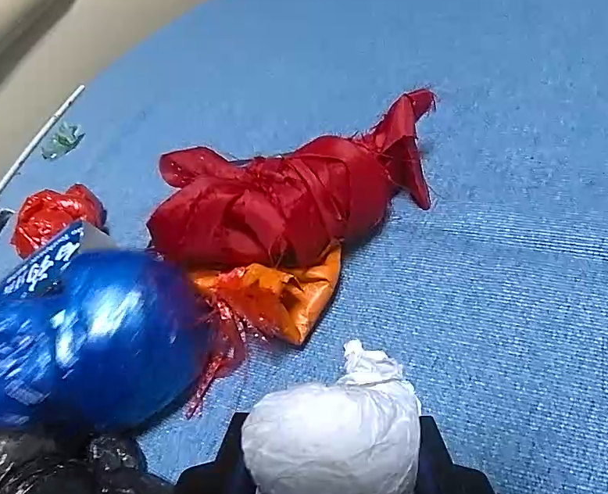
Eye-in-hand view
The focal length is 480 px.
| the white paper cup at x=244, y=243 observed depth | No white paper cup in view |
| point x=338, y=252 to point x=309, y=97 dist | 14.8 cm |
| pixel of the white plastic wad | x=332, y=467 |
